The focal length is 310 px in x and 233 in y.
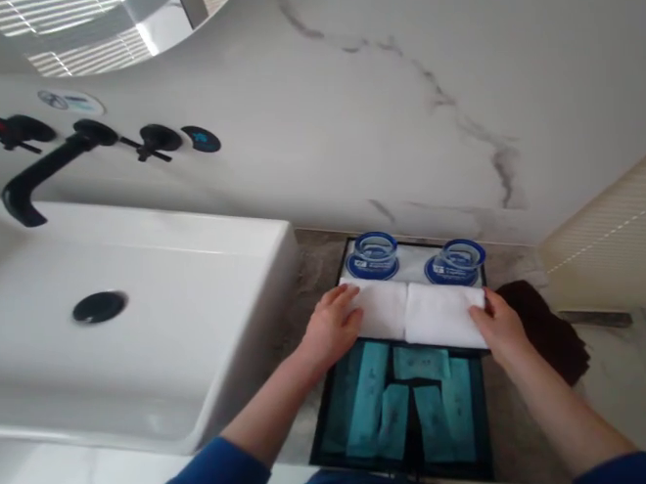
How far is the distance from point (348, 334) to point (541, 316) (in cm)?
38.4

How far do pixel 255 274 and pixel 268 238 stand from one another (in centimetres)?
8.8

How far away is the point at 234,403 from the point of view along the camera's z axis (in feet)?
1.315

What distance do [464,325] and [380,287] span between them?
14.1cm

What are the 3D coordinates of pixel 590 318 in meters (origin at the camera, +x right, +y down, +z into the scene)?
(1.243, 0.481, 1.303)

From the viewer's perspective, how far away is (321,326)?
0.395 metres

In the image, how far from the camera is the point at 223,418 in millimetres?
384

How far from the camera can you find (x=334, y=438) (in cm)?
46.0

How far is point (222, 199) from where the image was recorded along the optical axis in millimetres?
618

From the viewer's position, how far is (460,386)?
480 mm

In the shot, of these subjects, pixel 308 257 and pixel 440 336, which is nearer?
pixel 440 336

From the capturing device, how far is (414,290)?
1.554 ft

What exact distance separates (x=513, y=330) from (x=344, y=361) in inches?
10.71

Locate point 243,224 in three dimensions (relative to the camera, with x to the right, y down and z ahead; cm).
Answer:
(-13.4, -4.2, 57.0)

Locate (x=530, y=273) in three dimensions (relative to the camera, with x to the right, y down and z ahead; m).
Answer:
(0.450, 0.094, 0.622)

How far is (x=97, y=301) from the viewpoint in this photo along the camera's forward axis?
2.063 feet

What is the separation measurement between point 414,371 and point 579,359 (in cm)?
28.2

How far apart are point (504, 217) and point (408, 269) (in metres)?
0.250

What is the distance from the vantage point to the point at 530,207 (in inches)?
20.98
